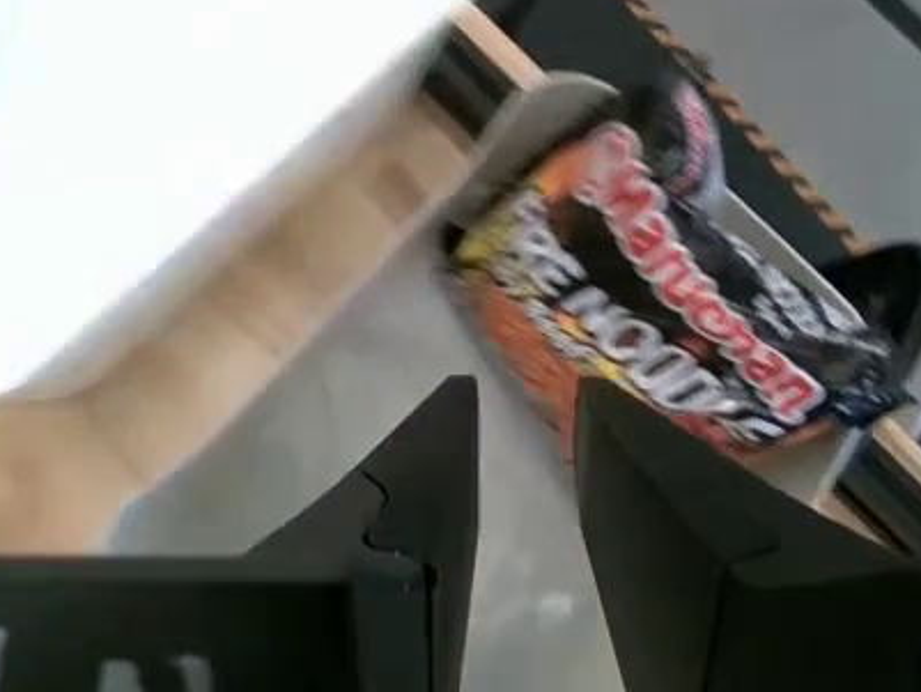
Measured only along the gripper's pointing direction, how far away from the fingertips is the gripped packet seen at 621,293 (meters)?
Around 0.096m.
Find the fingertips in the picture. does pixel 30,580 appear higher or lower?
Lower.
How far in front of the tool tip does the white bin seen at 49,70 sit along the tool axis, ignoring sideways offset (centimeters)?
Around 13.5cm.
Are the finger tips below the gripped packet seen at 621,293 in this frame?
Yes.
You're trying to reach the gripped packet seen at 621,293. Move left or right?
Right.
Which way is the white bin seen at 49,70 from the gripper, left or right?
Left.
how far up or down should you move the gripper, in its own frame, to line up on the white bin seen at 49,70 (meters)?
Up 0.038m.
